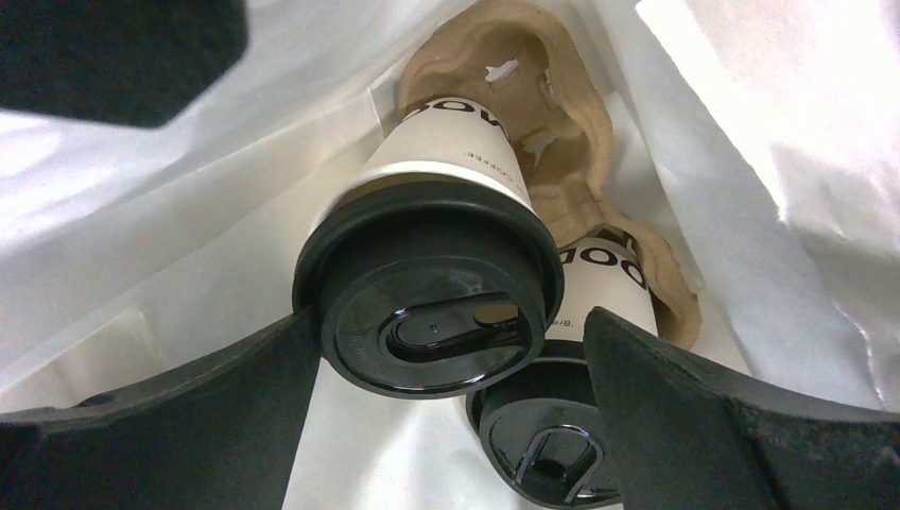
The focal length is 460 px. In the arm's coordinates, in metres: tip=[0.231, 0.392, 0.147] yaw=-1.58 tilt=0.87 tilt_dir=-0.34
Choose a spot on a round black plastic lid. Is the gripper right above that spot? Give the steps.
Round black plastic lid: pixel (408, 268)
Where the gripper would land: (451, 316)
Offset right in the picture ≈ -0.020 m
Offset up in the picture ≈ 0.018 m
Picture right, in the arm's axes = (cos(yaw), sin(yaw)) = (cos(-1.58), sin(-1.58)) = (-0.009, -1.000)
Picture up, in the arm's axes = (-sin(yaw), cos(yaw)) = (1.000, -0.009)
Move = offset right × picture right + offset up × picture up = -0.020 × (-0.009, -1.000) + 0.018 × (1.000, -0.009) = (0.018, 0.020) m
Target = tip + move = (0.231, 0.392) + (0.018, 0.020) = (0.249, 0.412) m
Length of the move = √(0.018² + 0.020²) = 0.027 m
Lined up (within 0.02 m)? 0.027 ≥ 0.02, so no
